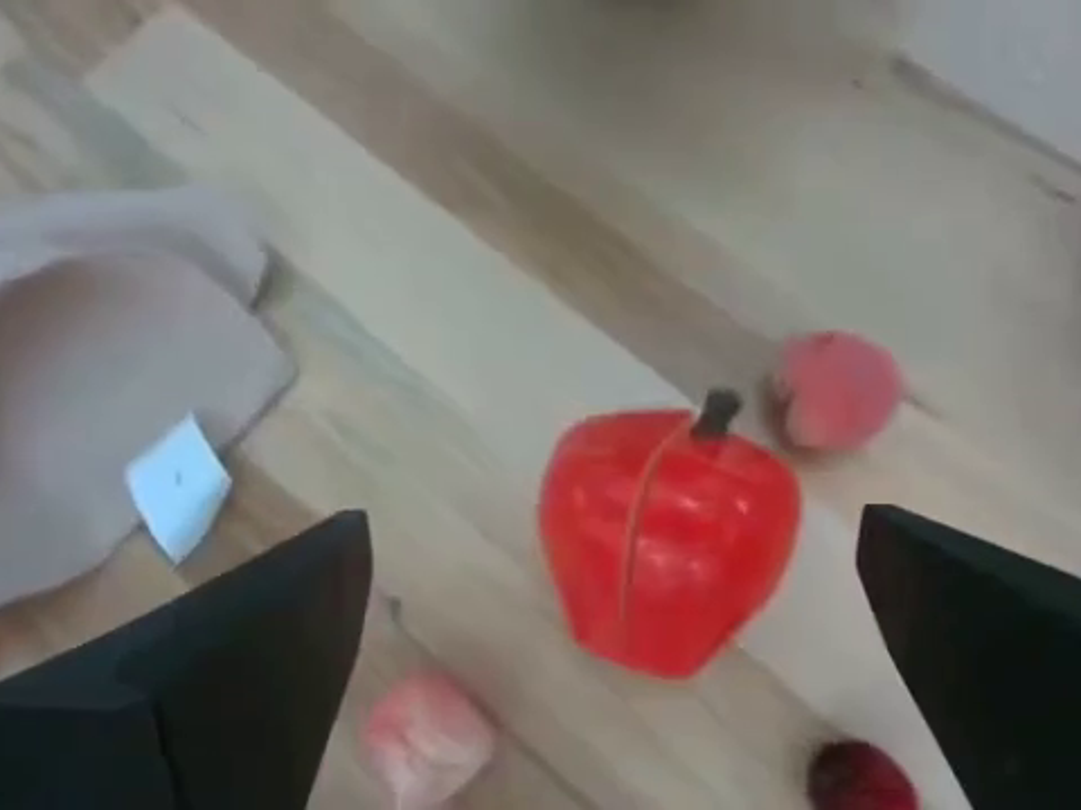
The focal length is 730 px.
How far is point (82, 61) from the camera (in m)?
0.255
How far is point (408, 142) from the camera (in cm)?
23.7
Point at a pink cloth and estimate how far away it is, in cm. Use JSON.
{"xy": [28, 358], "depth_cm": 21.4}
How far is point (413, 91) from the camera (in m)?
0.242
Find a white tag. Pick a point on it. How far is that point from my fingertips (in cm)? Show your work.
Where the fingertips would meet: at (617, 531), depth ≈ 10.9 cm
White tag: at (181, 487), depth ≈ 20.3 cm
Ahead = object depth - fingertip depth = 20.3 - 10.9 = 9.4 cm
Right of the fingertips ≈ -11.3 cm
Down from the fingertips ≈ 0.4 cm
Total distance = √(ahead² + right² + down²) = √(9.4² + (-11.3)² + 0.4²) = 14.7 cm
